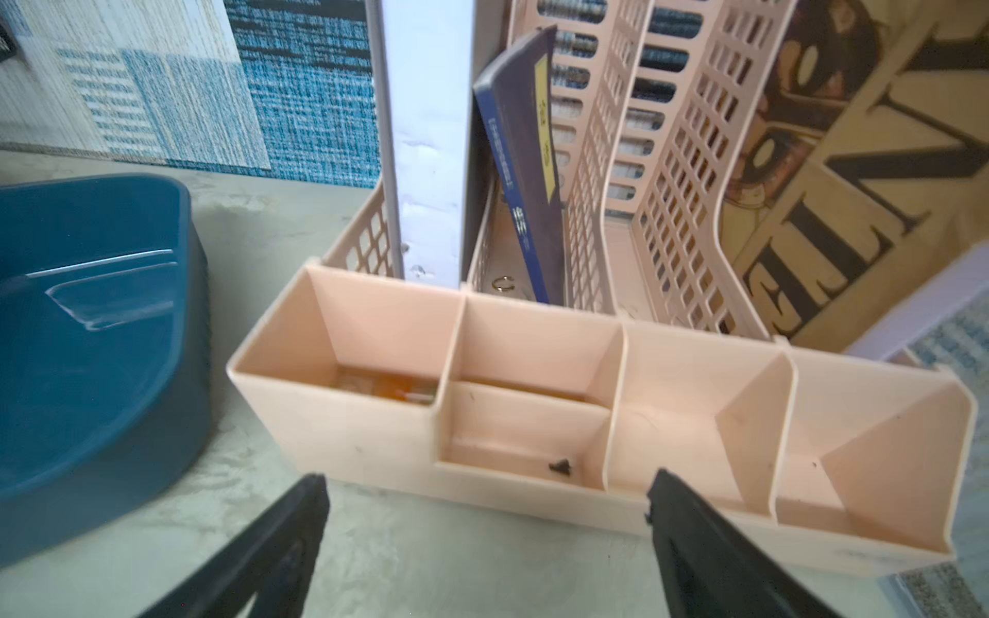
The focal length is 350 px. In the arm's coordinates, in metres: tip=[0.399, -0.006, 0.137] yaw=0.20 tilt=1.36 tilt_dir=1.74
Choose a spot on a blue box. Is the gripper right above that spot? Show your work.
Blue box: at (97, 347)
Going straight down, the gripper lands at: (464, 614)
Gap right in the picture ≈ -0.263 m
Gap up in the picture ≈ 0.127 m
Picture right, in the arm's axes = (cos(yaw), sin(yaw)) = (cos(0.20), sin(0.20)) = (0.980, 0.199)
Picture up, in the arm's axes = (-sin(yaw), cos(yaw)) = (-0.199, 0.980)
Move = gap right × picture right + gap up × picture up = -0.263 × (0.980, 0.199) + 0.127 × (-0.199, 0.980) = (-0.283, 0.072) m
Goal = tip + move = (0.399, -0.006) + (-0.283, 0.072) = (0.116, 0.066) m
Length of the move = √((-0.283)² + 0.072²) = 0.292 m
Lined up (within 0.02 m)? 0.292 ≥ 0.02, so no
